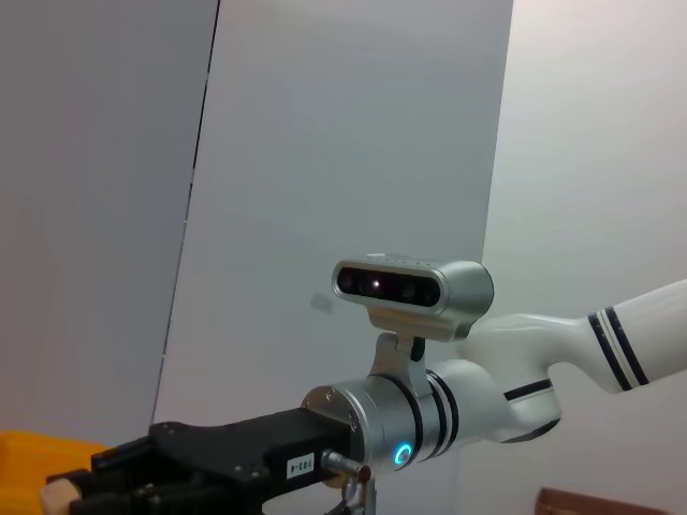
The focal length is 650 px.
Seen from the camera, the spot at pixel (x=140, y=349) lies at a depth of 81 cm.
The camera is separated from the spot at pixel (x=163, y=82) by 79 cm.
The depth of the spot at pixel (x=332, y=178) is 88 cm.
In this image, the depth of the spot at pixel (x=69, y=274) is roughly 66 cm.
